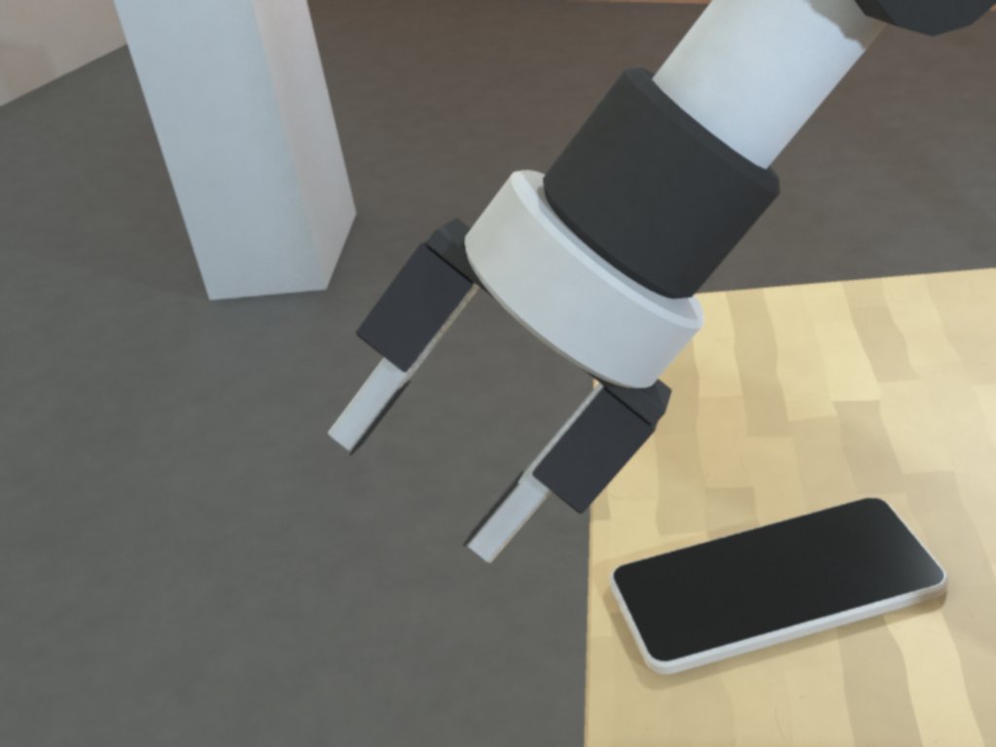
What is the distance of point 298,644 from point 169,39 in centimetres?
119.4

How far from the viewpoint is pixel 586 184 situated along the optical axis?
12.94 inches

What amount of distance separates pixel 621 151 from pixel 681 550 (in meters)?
0.356

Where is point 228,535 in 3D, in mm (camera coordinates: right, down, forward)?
(-421, 253, 1888)

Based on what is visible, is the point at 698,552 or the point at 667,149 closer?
the point at 667,149

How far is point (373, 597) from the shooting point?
5.647 ft

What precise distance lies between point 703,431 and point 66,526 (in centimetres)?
150.1

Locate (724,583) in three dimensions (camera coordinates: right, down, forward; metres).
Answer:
(0.115, 0.106, 0.613)

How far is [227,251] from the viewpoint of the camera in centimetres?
248.4

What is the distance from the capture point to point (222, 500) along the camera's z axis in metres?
1.966

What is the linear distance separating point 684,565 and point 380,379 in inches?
11.88

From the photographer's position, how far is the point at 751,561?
2.045 ft

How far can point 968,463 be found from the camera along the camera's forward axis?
0.675 metres

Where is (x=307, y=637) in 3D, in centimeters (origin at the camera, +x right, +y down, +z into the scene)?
(-26.3, 36.6, 167.3)

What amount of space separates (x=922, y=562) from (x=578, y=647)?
1.020 metres

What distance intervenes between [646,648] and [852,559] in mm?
119

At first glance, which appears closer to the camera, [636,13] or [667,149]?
[667,149]

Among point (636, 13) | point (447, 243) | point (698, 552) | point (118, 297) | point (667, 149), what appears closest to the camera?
point (667, 149)

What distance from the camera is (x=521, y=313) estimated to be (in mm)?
330

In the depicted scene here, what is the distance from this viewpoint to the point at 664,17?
3673 millimetres

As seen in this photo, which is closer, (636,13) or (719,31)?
(719,31)

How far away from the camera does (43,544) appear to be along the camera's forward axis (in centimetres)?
193.9

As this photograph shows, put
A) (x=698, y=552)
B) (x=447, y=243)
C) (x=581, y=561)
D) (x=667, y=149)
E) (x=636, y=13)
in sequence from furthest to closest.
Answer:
(x=636, y=13)
(x=581, y=561)
(x=698, y=552)
(x=447, y=243)
(x=667, y=149)
